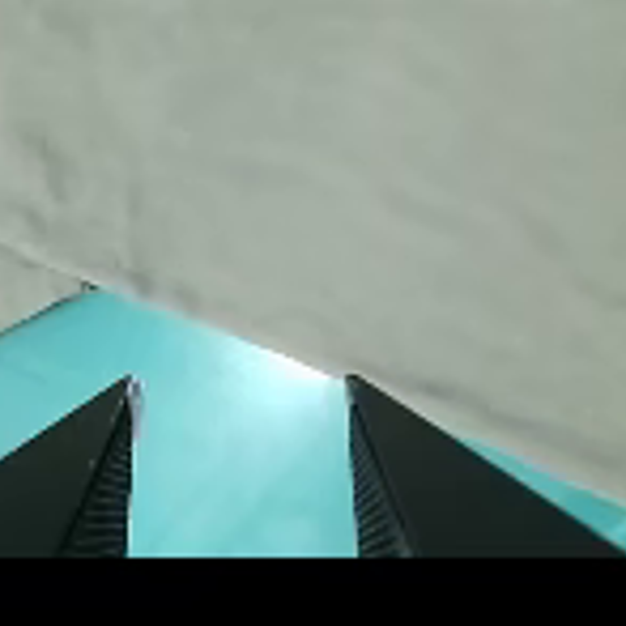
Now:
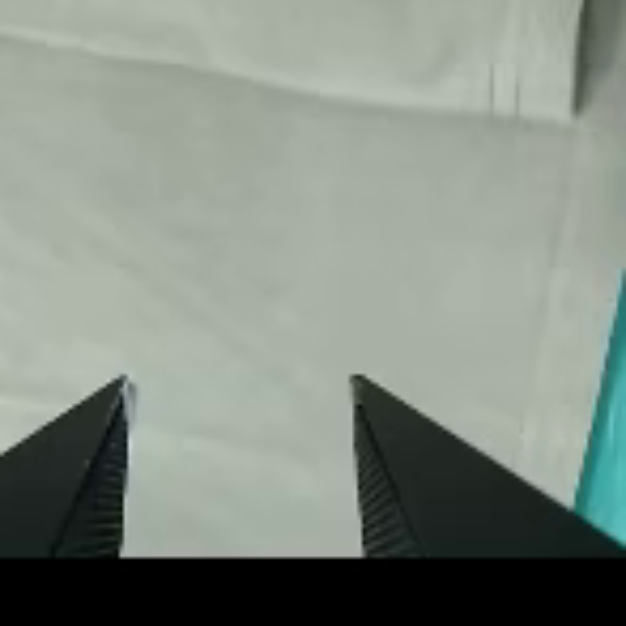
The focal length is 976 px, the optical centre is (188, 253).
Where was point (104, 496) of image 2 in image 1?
on the gripper
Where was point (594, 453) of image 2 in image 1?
out of view
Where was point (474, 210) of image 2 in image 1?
out of view
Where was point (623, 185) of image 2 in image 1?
out of view
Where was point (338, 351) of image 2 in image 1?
hidden
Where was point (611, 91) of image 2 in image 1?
out of view
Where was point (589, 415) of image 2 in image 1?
out of view
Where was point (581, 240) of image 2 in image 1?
out of view
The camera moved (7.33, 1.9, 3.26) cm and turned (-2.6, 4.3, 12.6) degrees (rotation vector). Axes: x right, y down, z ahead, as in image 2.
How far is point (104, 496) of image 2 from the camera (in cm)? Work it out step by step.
In image 1: it moves with the camera, so can't triangulate
Depth ≈ 14.5 cm
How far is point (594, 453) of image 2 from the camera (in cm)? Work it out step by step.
In image 1: out of view, so can't triangulate
Depth ≈ 29.2 cm
